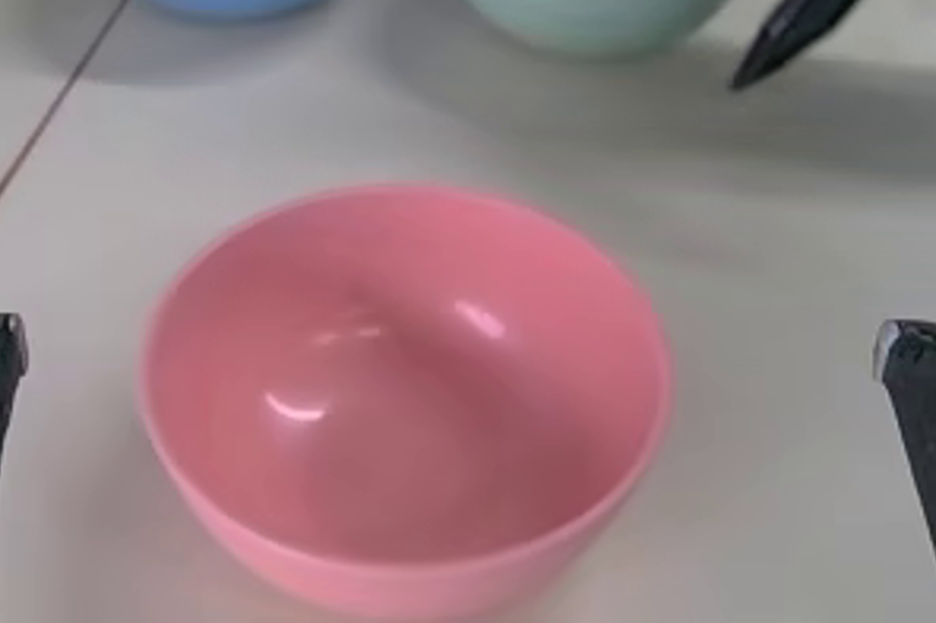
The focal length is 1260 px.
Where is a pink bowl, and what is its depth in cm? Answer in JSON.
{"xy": [409, 387], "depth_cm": 33.9}
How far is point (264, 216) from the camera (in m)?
0.33
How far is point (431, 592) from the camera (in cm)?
26.4
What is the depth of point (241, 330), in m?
0.33
